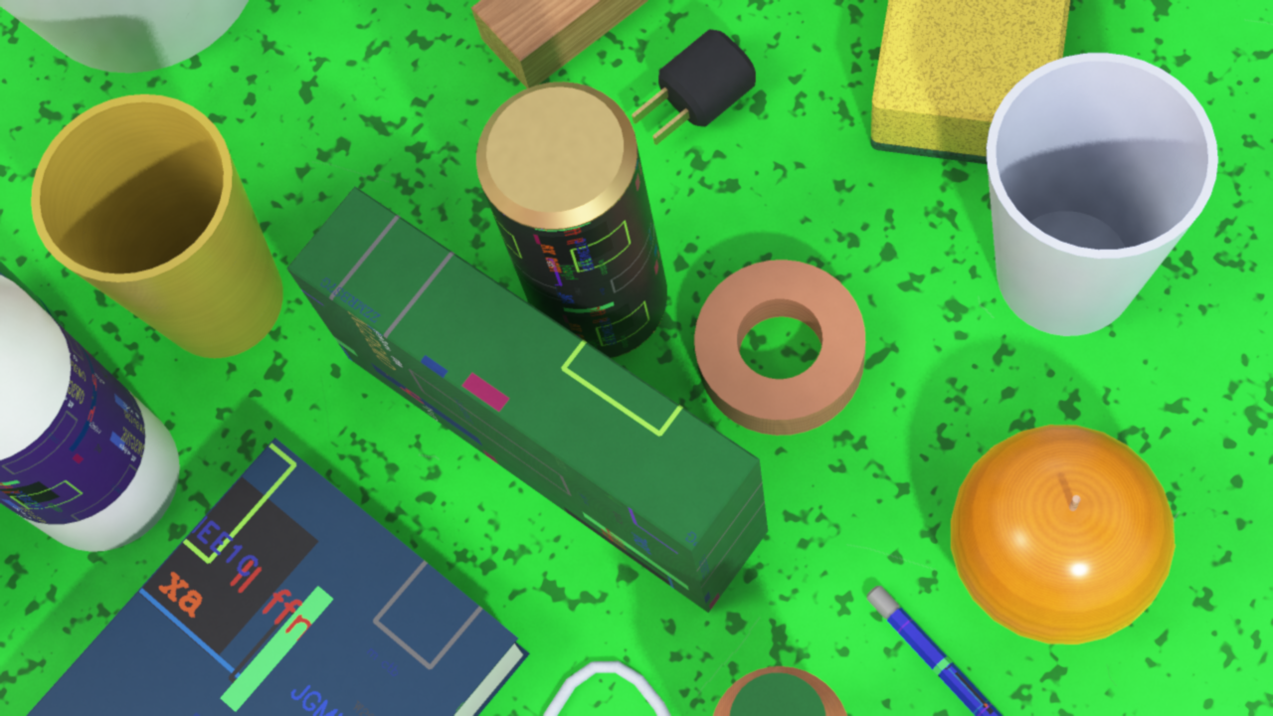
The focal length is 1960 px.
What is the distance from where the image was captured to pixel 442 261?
26.34 inches

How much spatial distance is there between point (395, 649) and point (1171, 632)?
276 mm

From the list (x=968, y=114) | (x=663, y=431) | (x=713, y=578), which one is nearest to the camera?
(x=663, y=431)

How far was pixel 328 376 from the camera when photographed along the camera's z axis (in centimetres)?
76.0

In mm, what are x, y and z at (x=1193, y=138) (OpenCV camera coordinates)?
(188, -74, 658)

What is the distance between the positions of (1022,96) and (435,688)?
0.288 m

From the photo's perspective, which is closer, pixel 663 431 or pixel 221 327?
pixel 663 431

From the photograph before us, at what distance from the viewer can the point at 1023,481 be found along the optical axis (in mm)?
652

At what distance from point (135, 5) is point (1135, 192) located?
1.259 feet

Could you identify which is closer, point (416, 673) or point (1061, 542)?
point (1061, 542)

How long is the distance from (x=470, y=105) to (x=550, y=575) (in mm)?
199

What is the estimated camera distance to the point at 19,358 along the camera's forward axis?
2.013ft

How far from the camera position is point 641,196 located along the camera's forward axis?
0.656 meters

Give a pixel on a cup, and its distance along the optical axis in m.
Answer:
(1093, 186), 0.731 m

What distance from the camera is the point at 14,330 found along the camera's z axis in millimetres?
613

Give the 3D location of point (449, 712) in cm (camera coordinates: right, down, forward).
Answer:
(-6.5, 12.4, 68.2)

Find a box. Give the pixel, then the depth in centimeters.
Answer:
[536, 398], 64.9 centimeters

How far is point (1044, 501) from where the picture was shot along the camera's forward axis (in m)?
0.647

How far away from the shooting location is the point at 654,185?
775mm
